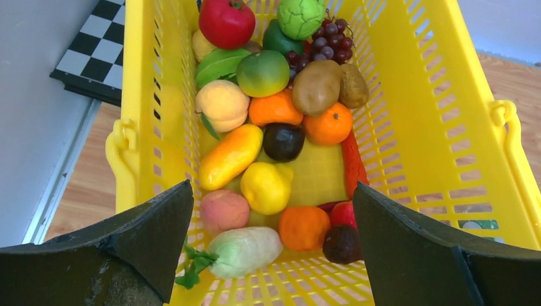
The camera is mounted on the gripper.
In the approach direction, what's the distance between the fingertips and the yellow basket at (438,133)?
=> 0.124 meters
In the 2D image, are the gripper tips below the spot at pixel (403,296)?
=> no
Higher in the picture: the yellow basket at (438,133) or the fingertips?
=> the yellow basket at (438,133)
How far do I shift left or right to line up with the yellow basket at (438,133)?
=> right: 0.177 meters
